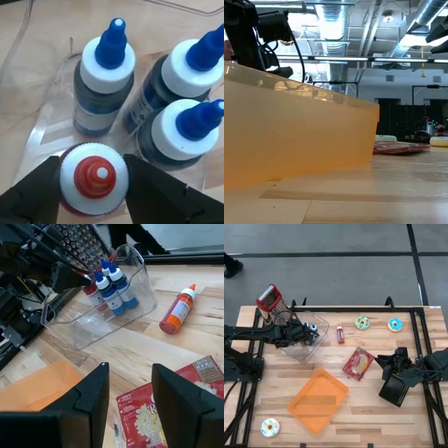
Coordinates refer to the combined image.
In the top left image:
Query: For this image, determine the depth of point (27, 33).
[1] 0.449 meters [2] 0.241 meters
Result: 2
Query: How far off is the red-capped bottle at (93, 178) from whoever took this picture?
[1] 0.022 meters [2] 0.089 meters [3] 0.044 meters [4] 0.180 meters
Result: 2
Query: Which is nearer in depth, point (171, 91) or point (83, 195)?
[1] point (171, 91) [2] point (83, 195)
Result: 2
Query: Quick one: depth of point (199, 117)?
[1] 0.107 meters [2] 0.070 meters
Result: 1
